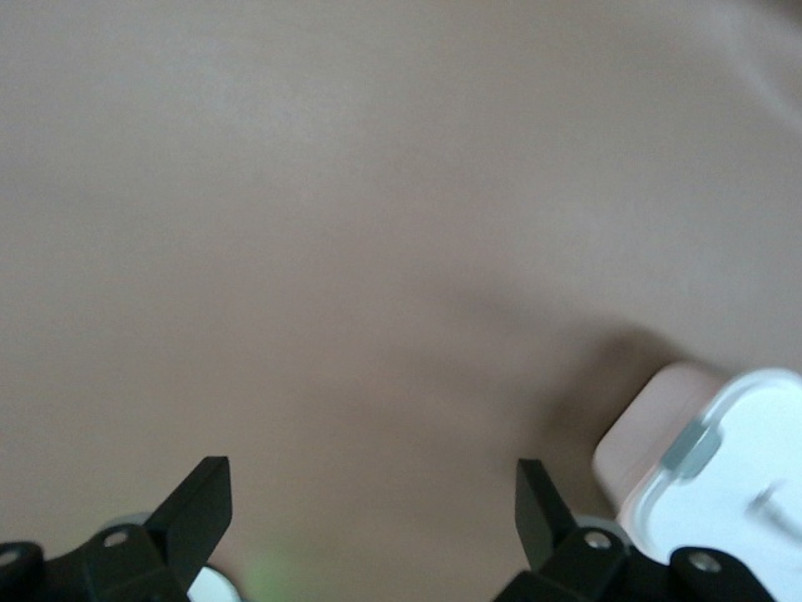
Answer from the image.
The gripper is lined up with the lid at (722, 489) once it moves 12.4 inches to the right and 5.5 inches down.
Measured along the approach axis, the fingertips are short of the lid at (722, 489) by 11.3 inches.
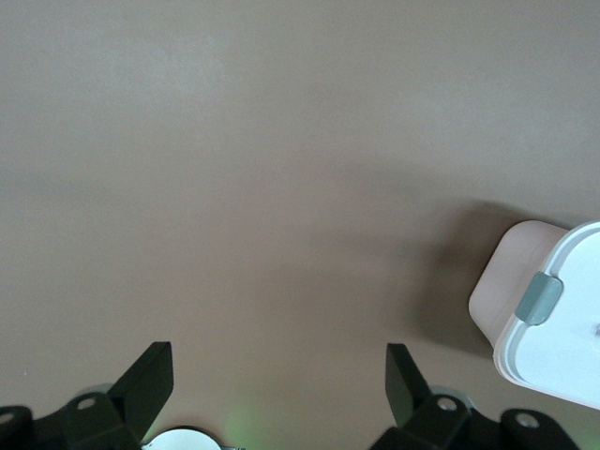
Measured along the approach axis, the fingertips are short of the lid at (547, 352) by 10.8 inches.
